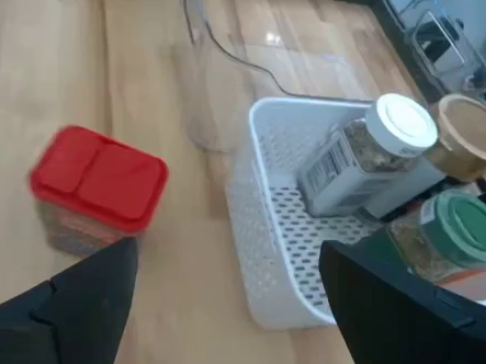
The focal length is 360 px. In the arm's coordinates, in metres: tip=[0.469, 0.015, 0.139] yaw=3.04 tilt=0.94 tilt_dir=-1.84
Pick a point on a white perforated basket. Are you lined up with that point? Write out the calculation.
White perforated basket: at (272, 272)
Where the gripper would land if it went straight down: (166, 336)
Gap right in the picture: about 0.051 m
Gap up in the picture: about 0.025 m
Picture right, in the arm's axes = (cos(yaw), sin(yaw)) = (cos(3.04), sin(3.04)) = (-0.995, 0.101)
Picture up, in the arm's axes = (-sin(yaw), cos(yaw)) = (-0.101, -0.995)
Move = gap right * picture right + gap up * picture up = 0.051 * (-0.995, 0.101) + 0.025 * (-0.101, -0.995) = (-0.053, -0.020) m
Goal = tip + move = (0.469, 0.015) + (-0.053, -0.020) = (0.416, -0.005) m
Distance to move = sqrt((-0.053)^2 + (-0.020)^2) = 0.057 m
Lined up (within 0.02 m)? 0.057 >= 0.02, so no
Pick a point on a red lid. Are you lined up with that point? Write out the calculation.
Red lid: at (93, 177)
Where the gripper would land if it went straight down: (166, 336)
Gap right in the picture: about -0.053 m
Gap up in the picture: about 0.061 m
Picture right, in the arm's axes = (cos(yaw), sin(yaw)) = (cos(3.04), sin(3.04)) = (-0.995, 0.101)
Picture up, in the arm's axes = (-sin(yaw), cos(yaw)) = (-0.101, -0.995)
Move = gap right * picture right + gap up * picture up = -0.053 * (-0.995, 0.101) + 0.061 * (-0.101, -0.995) = (0.047, -0.066) m
Goal = tip + move = (0.469, 0.015) + (0.047, -0.066) = (0.516, -0.051) m
Distance to move = sqrt(0.047^2 + (-0.066)^2) = 0.081 m
Lined up (within 0.02 m)? 0.081 >= 0.02, so no
